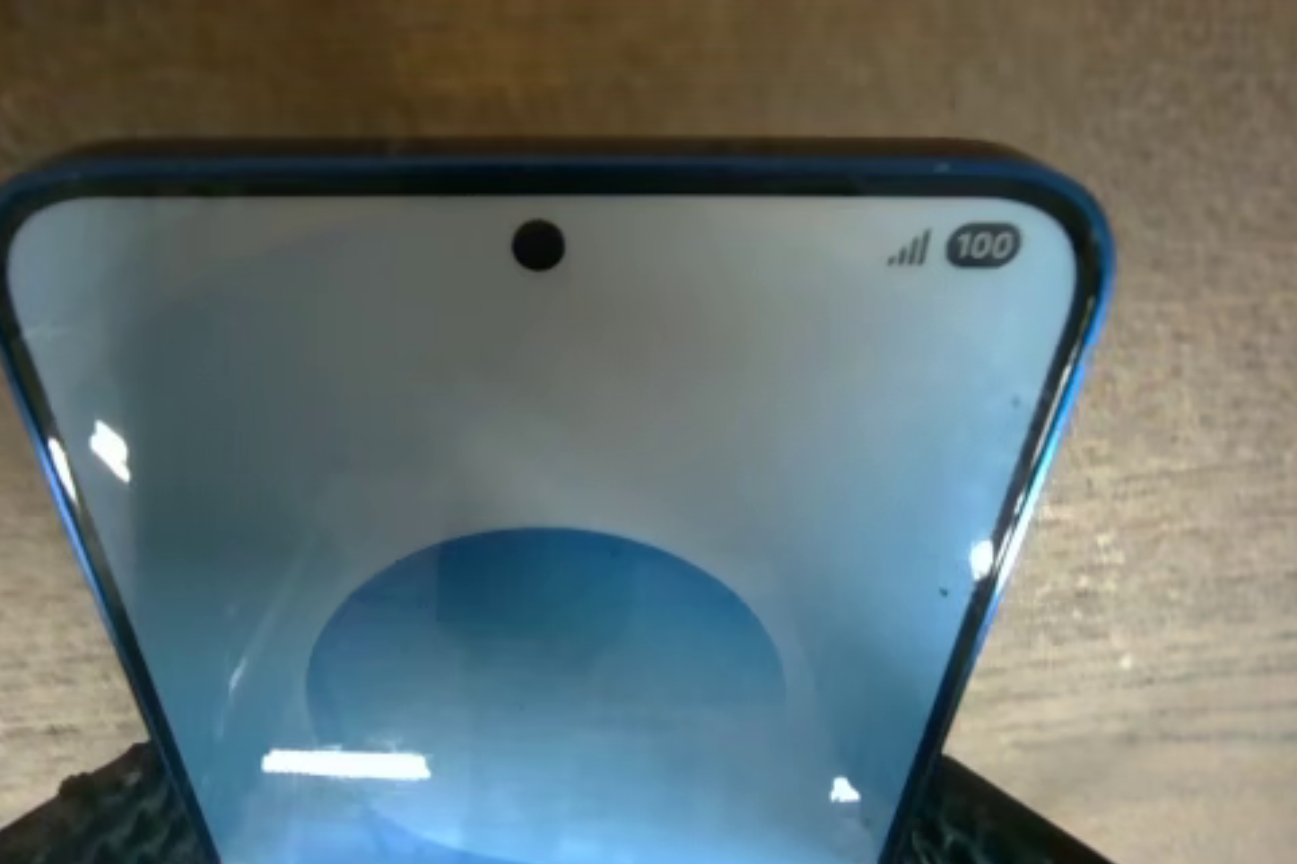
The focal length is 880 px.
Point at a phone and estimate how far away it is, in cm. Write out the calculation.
Pixel: (547, 440)
Endpoints: (81, 561), (1015, 554)
Span in pixels = √((1015 − 81)² + (561 − 554)²) = 934 px
True span ≈ 7.8 cm
Depth = focal length × true span ÷ span in pixels = 880 × 7.8 ÷ 934 = 7.3 cm
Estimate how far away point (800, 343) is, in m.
0.06
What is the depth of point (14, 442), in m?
0.13
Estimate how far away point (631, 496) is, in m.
0.07
